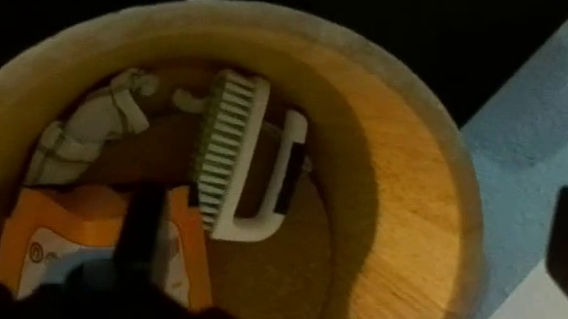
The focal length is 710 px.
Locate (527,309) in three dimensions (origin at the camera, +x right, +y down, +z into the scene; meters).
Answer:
(0.156, 0.097, 0.481)

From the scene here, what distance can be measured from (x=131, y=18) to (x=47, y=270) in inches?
6.19

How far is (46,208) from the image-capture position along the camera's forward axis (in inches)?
14.82

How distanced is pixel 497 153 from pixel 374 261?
141mm

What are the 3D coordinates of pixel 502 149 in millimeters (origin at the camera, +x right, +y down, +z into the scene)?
(157, -8, 534)

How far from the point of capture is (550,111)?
522mm

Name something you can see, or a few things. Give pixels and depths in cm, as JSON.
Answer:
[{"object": "striped bowl", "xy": [414, 168], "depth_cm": 40.0}, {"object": "brush", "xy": [231, 152], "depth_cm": 43.2}]

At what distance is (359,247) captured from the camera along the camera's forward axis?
1.537 ft

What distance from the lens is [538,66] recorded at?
54.0 cm

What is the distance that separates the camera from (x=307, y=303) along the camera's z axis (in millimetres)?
479

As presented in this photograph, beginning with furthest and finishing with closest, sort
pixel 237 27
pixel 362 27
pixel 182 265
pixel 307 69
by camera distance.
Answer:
pixel 362 27, pixel 182 265, pixel 307 69, pixel 237 27

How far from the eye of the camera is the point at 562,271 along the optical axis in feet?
0.530

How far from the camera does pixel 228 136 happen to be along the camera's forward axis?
1.421 feet

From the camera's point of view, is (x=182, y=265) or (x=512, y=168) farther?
(x=512, y=168)

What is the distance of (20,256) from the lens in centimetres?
37.9

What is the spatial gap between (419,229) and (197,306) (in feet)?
0.458

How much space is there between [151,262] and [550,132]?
17.44 inches

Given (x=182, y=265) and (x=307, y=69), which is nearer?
(x=307, y=69)
